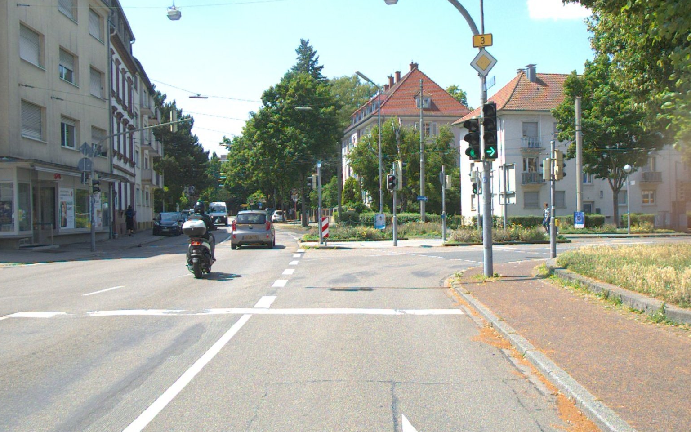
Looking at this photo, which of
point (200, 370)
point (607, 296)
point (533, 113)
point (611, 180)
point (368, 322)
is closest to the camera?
point (200, 370)

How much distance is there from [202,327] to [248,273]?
25.7 ft

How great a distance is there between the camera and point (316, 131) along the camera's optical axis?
6397 centimetres

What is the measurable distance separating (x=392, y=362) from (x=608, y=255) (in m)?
9.99

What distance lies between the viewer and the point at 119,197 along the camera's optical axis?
45.1 m

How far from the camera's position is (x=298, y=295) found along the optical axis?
12.7 m

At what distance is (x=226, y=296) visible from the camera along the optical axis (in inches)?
496

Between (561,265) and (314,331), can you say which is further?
(561,265)

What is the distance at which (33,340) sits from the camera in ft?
28.7

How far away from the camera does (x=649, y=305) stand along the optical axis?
930cm

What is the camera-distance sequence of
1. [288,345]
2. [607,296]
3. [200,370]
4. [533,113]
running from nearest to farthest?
[200,370] < [288,345] < [607,296] < [533,113]

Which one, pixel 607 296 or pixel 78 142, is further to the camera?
pixel 78 142

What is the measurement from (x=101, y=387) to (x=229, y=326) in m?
3.24

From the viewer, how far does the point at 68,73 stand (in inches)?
1433

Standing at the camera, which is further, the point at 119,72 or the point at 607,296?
the point at 119,72

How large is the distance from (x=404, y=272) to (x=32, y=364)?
10.7 meters

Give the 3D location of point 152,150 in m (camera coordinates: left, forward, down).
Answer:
(17.05, 65.18, -5.48)

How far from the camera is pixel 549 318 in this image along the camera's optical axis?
30.5 ft

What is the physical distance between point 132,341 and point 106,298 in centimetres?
460

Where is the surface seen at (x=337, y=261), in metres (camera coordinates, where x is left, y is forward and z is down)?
(0.21, 20.71, 1.23)

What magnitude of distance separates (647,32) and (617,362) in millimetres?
4938

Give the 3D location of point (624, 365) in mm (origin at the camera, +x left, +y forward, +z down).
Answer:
(-2542, 6498, 1303)

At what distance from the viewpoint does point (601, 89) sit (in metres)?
50.5
